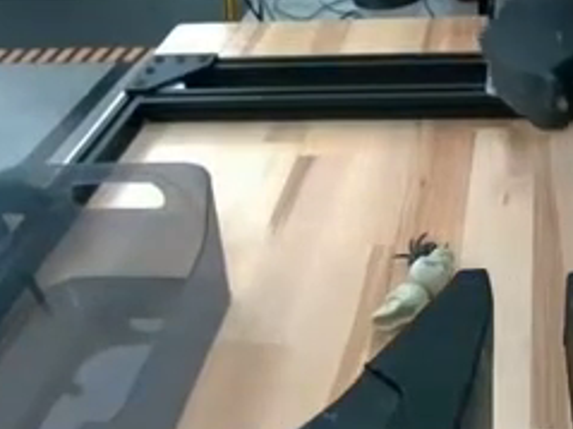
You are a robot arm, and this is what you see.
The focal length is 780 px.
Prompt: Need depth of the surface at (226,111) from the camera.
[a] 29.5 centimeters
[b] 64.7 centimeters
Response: [b]

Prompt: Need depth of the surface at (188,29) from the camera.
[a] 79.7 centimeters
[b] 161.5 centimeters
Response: [a]

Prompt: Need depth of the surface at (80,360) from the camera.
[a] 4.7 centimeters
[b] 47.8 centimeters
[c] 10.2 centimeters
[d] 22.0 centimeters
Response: [b]

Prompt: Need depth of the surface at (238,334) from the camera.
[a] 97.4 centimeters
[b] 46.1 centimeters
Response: [b]

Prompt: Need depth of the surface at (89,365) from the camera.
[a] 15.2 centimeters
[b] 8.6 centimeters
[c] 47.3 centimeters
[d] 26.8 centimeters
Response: [c]

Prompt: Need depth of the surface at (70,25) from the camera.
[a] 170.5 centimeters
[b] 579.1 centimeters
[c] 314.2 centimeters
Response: [c]

